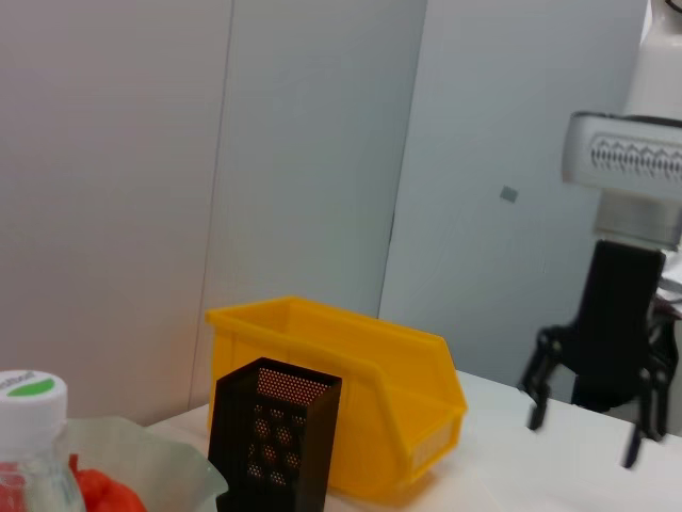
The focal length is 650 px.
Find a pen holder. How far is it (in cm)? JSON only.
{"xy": [272, 437], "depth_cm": 44.5}
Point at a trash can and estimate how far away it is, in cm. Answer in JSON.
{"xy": [352, 396], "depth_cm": 52.3}
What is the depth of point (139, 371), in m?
0.604
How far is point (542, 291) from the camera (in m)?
1.117
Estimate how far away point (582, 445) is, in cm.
72.8
